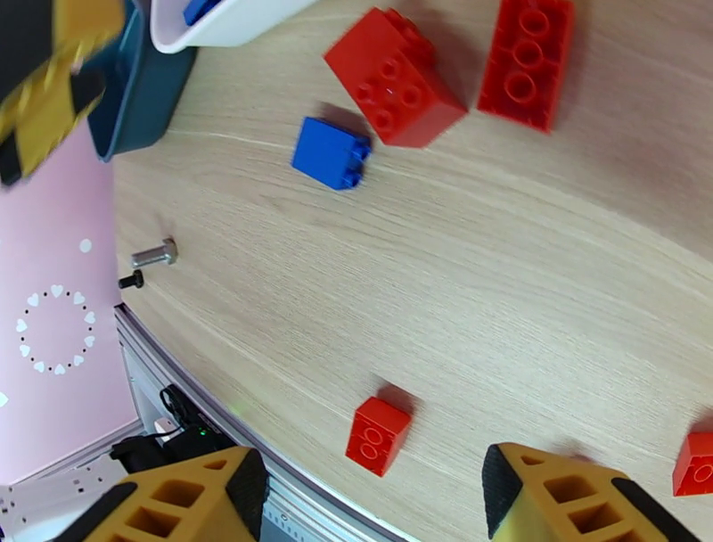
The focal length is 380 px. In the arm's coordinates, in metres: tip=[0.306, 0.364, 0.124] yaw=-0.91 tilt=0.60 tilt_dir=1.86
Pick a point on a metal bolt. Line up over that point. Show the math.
Metal bolt: pixel (154, 256)
Spot straight below the gripper: (496, 324)
Gap right in the picture ≈ -0.315 m
Gap up in the picture ≈ 0.009 m
Picture right, in the arm's axes = (cos(yaw), sin(yaw)) = (cos(-0.91), sin(-0.91)) = (0.614, -0.790)
Picture up, in the arm's axes = (-sin(yaw), cos(yaw)) = (0.790, 0.614)
Move = gap right × picture right + gap up × picture up = -0.315 × (0.614, -0.790) + 0.009 × (0.790, 0.614) = (-0.186, 0.254) m
New position = tip + move = (0.306, 0.364) + (-0.186, 0.254) = (0.120, 0.618) m
Distance to move = √((-0.186)² + 0.254²) = 0.315 m
Lined up before the move (within 0.02 m)? 0.315 ≥ 0.02, so no
